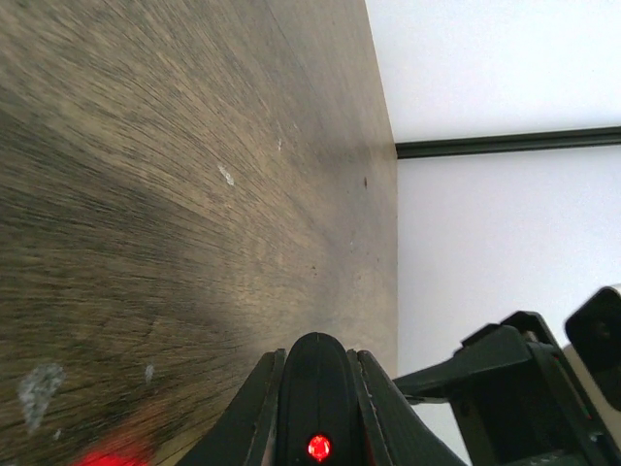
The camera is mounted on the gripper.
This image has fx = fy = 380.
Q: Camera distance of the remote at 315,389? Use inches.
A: 2.9
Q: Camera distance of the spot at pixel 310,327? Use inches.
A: 7.7
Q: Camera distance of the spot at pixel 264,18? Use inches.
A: 5.7
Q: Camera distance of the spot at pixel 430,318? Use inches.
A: 30.9
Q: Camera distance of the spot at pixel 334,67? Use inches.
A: 10.4
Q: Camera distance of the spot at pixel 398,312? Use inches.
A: 31.4
